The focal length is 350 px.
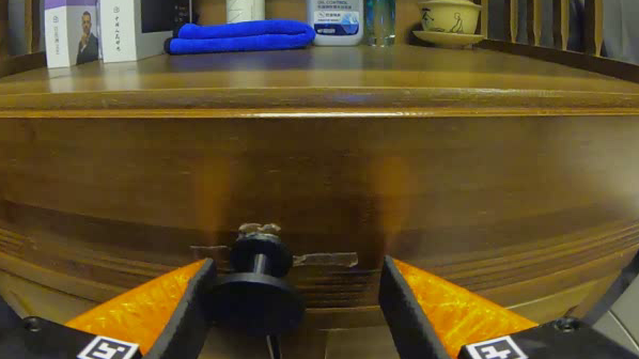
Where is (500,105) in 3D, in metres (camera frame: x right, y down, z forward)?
(0.070, -0.030, 0.119)

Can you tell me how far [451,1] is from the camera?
0.324 meters

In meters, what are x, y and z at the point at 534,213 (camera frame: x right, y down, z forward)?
(0.101, 0.022, 0.142)

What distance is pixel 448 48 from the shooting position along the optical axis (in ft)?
1.150

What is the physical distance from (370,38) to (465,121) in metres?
0.280

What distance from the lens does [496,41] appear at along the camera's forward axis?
1.214ft

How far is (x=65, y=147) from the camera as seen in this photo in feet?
0.396

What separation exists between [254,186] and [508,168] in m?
0.102

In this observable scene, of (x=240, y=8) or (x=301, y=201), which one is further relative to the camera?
(x=240, y=8)

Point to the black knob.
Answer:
(256, 285)

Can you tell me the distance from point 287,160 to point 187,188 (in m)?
0.042

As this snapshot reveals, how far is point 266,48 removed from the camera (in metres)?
0.287

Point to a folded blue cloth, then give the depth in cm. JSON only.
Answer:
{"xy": [239, 36], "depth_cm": 28.2}

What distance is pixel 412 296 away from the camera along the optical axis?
11.7 centimetres

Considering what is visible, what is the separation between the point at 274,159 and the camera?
0.409 ft

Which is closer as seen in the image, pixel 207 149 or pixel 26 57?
pixel 207 149

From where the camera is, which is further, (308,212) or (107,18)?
(107,18)

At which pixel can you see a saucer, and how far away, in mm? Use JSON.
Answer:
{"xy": [450, 40], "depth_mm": 344}

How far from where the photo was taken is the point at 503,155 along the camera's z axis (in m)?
0.127

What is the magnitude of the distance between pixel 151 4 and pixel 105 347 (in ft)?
1.010
